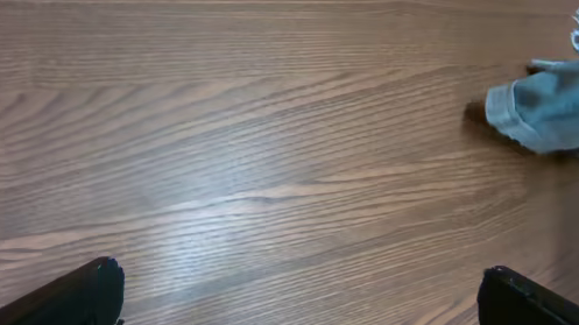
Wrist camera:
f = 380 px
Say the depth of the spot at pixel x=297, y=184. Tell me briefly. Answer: Depth: 39.3 centimetres.
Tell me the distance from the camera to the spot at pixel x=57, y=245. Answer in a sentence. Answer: That's 31.3 centimetres.
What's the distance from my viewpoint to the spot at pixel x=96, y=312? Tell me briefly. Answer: Estimated at 8.8 centimetres.
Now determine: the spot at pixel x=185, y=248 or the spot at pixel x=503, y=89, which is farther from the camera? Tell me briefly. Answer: The spot at pixel x=503, y=89, by depth.
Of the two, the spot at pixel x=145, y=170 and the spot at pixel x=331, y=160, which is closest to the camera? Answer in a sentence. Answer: The nearer one is the spot at pixel x=145, y=170.
